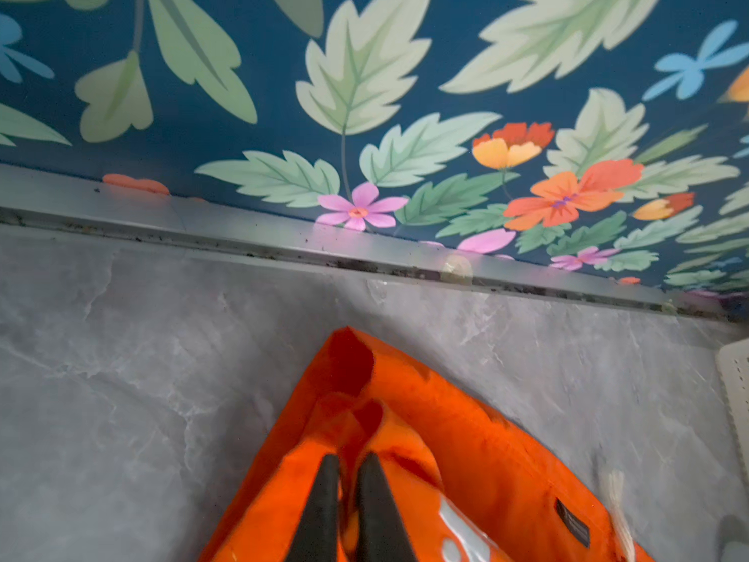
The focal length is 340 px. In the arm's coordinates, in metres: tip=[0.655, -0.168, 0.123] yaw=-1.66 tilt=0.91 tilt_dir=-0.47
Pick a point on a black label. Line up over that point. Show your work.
Black label: at (576, 525)
Spot straight below the gripper: (348, 474)
Offset right in the picture ≈ 0.228 m
Offset up in the picture ≈ -0.059 m
Picture right, in the arm's axes = (cos(yaw), sin(yaw)) = (cos(-1.66), sin(-1.66)) = (-0.089, -0.996)
Picture up, in the arm's axes = (-sin(yaw), cos(yaw)) = (0.996, -0.089)
Move = offset right × picture right + offset up × picture up = 0.228 × (-0.089, -0.996) + (-0.059) × (0.996, -0.089) = (-0.079, -0.222) m
New position = tip + move = (0.655, -0.168) + (-0.079, -0.222) = (0.576, -0.390) m
Distance to move = √((-0.079)² + (-0.222)²) = 0.236 m
Lined up to begin with (within 0.02 m)? 0.236 ≥ 0.02, so no
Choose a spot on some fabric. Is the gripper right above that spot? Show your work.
Fabric: at (462, 465)
Spot straight below the gripper: (348, 474)
Offset right in the picture ≈ 0.127 m
Offset up in the picture ≈ -0.016 m (measured parallel to the ground, though from here the point appears above the landing spot)
Picture right, in the arm's axes = (cos(yaw), sin(yaw)) = (cos(-1.66), sin(-1.66)) = (-0.089, -0.996)
Picture up, in the arm's axes = (-sin(yaw), cos(yaw)) = (0.996, -0.089)
Move = offset right × picture right + offset up × picture up = 0.127 × (-0.089, -0.996) + (-0.016) × (0.996, -0.089) = (-0.027, -0.125) m
New position = tip + move = (0.655, -0.168) + (-0.027, -0.125) = (0.628, -0.293) m
Distance to move = √((-0.027)² + (-0.125)²) = 0.128 m
Lined up (within 0.02 m)? 0.128 ≥ 0.02, so no
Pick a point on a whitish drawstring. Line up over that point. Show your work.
Whitish drawstring: at (612, 480)
Spot straight below the gripper: (348, 474)
Offset right in the picture ≈ 0.299 m
Offset up in the picture ≈ -0.038 m
Picture right, in the arm's axes = (cos(yaw), sin(yaw)) = (cos(-1.66), sin(-1.66)) = (-0.089, -0.996)
Picture up, in the arm's axes = (-sin(yaw), cos(yaw)) = (0.996, -0.089)
Move = offset right × picture right + offset up × picture up = 0.299 × (-0.089, -0.996) + (-0.038) × (0.996, -0.089) = (-0.064, -0.294) m
New position = tip + move = (0.655, -0.168) + (-0.064, -0.294) = (0.591, -0.462) m
Distance to move = √((-0.064)² + (-0.294)²) = 0.301 m
Lined up to begin with (within 0.02 m)? 0.301 ≥ 0.02, so no
